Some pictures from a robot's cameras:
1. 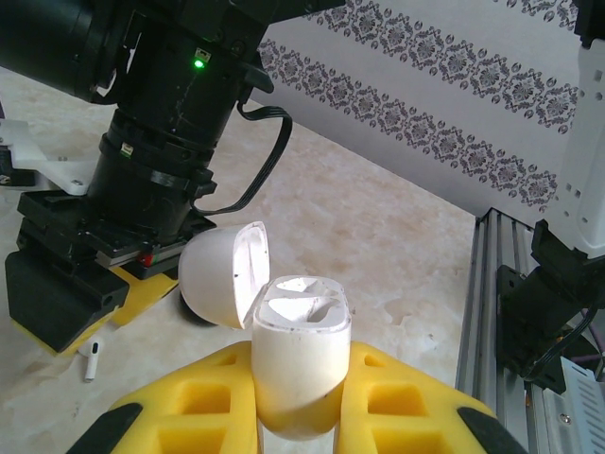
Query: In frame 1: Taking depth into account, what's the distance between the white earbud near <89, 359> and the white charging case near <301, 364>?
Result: 246 millimetres
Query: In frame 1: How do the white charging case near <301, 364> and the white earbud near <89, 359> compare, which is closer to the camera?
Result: The white charging case
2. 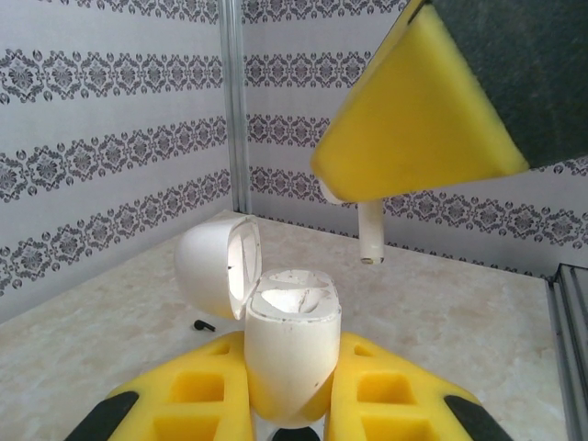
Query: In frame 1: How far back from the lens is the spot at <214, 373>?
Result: 73 millimetres
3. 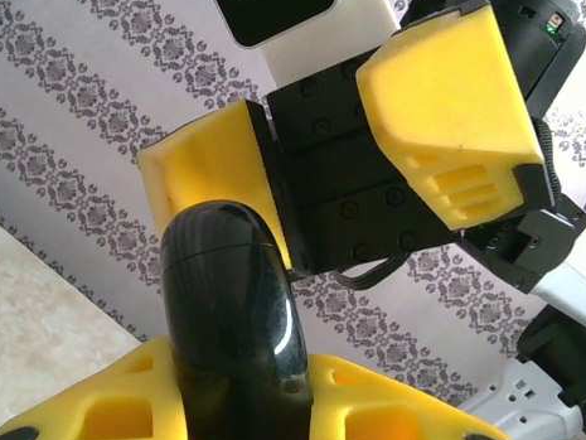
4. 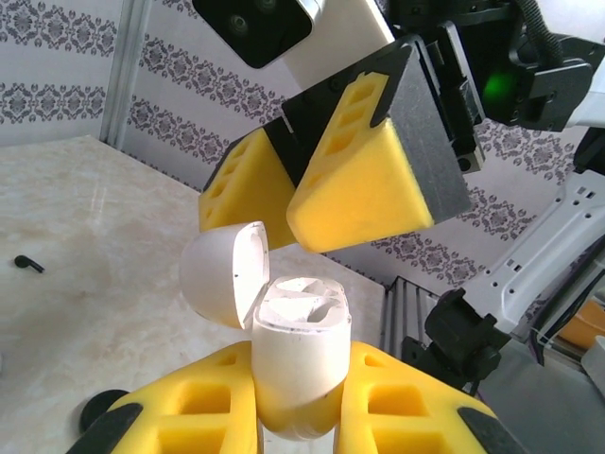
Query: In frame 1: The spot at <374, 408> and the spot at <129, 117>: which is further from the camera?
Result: The spot at <129, 117>
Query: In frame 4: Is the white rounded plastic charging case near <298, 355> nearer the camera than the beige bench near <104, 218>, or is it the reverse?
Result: The white rounded plastic charging case
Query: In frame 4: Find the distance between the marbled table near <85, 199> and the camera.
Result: 595 millimetres
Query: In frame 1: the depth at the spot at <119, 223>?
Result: 202 millimetres
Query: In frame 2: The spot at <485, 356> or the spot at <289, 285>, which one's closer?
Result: The spot at <289, 285>
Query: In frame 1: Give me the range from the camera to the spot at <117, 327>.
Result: 284 millimetres
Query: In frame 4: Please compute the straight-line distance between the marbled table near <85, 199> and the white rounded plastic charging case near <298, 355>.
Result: 632 millimetres
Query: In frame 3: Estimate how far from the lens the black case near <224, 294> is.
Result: 72 millimetres
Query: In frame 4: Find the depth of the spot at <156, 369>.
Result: 380 millimetres
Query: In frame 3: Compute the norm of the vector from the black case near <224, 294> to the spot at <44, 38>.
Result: 758 millimetres
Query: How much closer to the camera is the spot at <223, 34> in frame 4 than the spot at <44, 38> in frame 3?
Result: 521 millimetres
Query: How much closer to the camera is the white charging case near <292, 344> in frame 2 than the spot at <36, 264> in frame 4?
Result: 359 millimetres
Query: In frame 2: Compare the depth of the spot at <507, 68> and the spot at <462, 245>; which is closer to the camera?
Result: The spot at <507, 68>
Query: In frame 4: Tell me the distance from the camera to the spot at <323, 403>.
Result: 70 millimetres
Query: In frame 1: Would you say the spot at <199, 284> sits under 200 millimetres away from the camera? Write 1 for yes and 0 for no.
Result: 1
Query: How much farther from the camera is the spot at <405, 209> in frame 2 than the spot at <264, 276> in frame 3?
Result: 712 millimetres
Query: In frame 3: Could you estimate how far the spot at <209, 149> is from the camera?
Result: 133 millimetres
